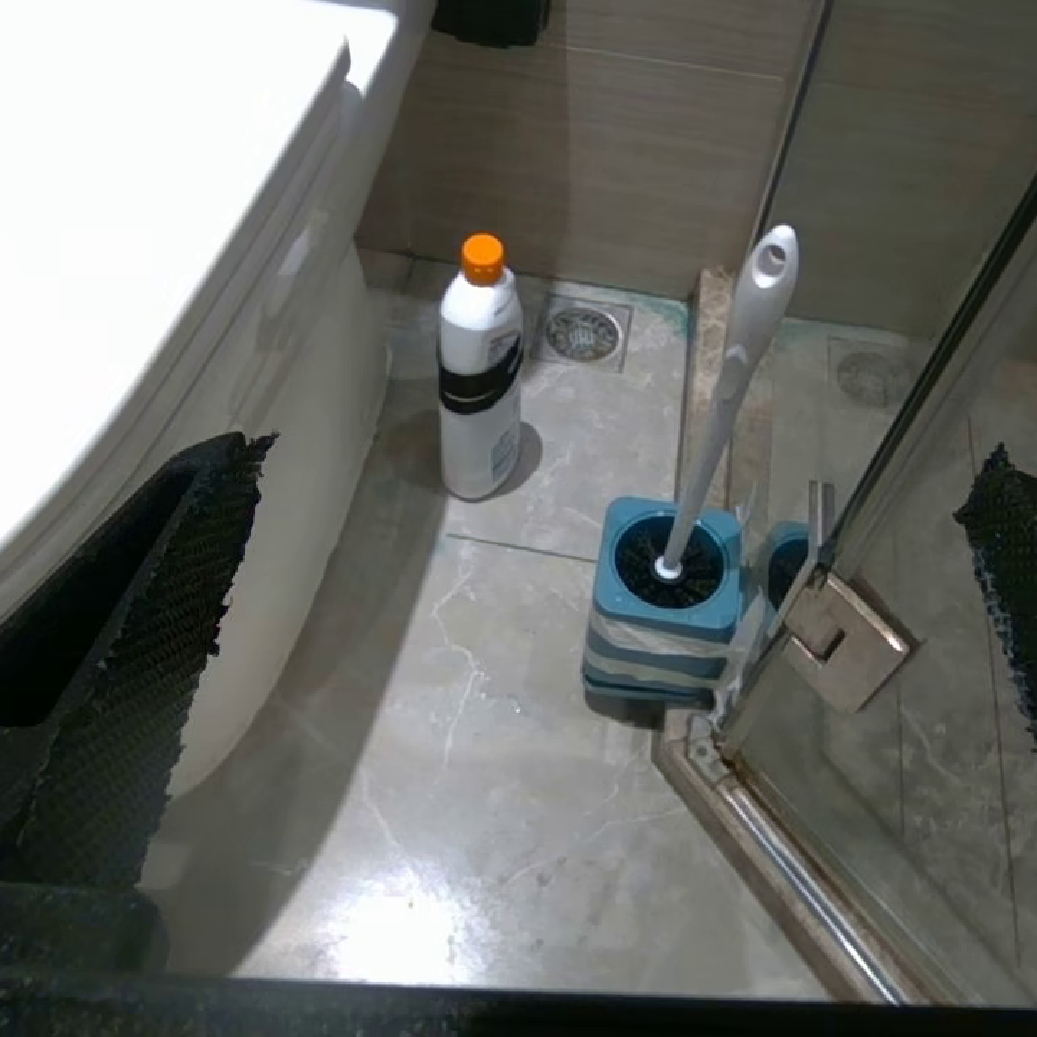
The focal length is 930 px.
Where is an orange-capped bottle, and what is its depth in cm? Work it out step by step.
Pixel: (478, 378)
Endpoints: (438, 367), (522, 367)
Size in pixels = 522 - 438 = 84 px
True size ≈ 7.0 cm
Depth = focal length × true size / size in pixels = 930 × 7.0 / 84 = 77.5 cm
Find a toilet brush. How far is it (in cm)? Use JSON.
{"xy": [728, 388], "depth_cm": 48.6}
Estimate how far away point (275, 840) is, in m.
0.678
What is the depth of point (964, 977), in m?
0.531
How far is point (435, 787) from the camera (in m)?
0.712
